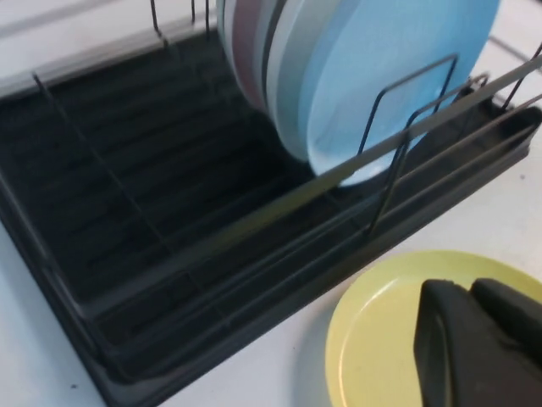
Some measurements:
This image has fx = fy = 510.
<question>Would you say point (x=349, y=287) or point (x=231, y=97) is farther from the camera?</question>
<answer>point (x=231, y=97)</answer>
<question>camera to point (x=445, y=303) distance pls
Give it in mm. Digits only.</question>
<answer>100</answer>
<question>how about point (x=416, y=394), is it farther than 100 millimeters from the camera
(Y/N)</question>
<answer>Y</answer>
